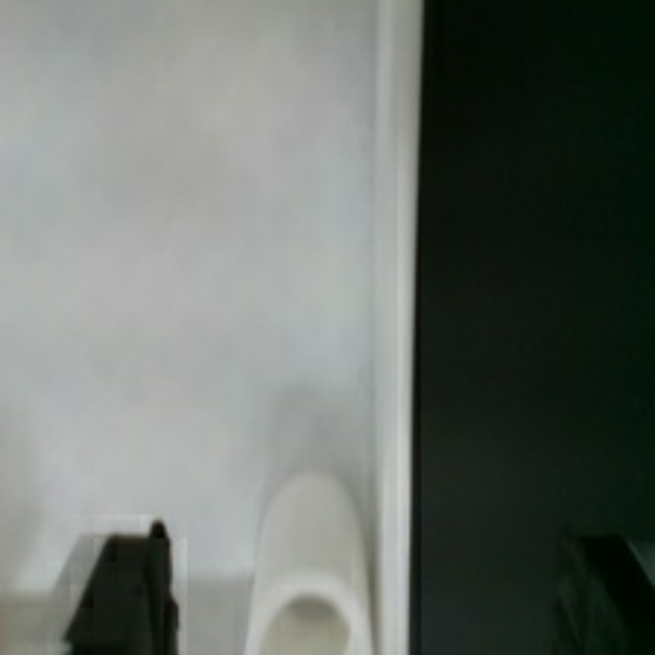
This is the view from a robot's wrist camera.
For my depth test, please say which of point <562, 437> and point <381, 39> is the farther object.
point <562, 437>
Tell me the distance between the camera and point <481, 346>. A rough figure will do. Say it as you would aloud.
one hundred thirty-seven millimetres
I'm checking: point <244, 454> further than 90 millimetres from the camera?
yes
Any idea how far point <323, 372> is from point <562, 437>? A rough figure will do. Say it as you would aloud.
seventy-five millimetres
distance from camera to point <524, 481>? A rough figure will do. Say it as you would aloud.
one hundred forty-six millimetres
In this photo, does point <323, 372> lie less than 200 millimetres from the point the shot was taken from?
yes
